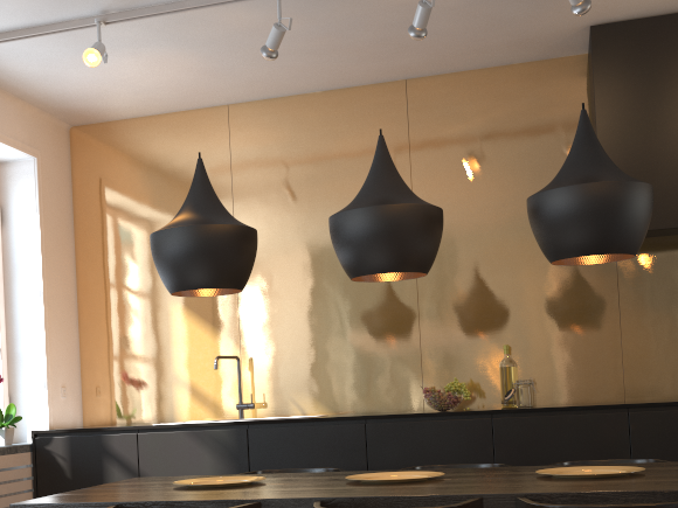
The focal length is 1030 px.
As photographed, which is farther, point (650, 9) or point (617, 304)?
point (617, 304)

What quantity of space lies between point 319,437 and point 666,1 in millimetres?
2681

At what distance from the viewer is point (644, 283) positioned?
572 centimetres

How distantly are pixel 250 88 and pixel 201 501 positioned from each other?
10.9 feet

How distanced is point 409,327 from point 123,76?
6.94 feet

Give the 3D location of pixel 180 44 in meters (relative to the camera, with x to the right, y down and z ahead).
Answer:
(-0.80, -1.04, 5.27)

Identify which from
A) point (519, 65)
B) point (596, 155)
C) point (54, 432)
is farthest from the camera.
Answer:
point (519, 65)

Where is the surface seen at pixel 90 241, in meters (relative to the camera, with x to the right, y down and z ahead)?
(-1.56, -0.09, 6.44)

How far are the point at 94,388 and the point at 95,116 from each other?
1679 mm

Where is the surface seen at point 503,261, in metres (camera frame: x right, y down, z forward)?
(0.91, 0.05, 5.89)

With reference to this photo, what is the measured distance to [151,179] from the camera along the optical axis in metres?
6.40

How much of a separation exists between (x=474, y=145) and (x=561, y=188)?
2.52 metres

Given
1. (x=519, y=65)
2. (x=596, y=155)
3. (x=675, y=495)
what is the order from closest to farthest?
(x=675, y=495), (x=596, y=155), (x=519, y=65)

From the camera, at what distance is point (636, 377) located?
5.67 m

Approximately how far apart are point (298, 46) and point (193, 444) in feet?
7.02

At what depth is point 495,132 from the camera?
19.7 feet

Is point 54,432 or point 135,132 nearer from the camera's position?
point 54,432

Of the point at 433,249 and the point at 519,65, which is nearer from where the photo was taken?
the point at 433,249

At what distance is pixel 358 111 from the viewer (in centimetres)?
618

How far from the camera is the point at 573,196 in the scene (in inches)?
137

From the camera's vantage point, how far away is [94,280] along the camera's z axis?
21.0 ft

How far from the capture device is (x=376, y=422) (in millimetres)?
5239

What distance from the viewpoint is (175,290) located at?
151 inches
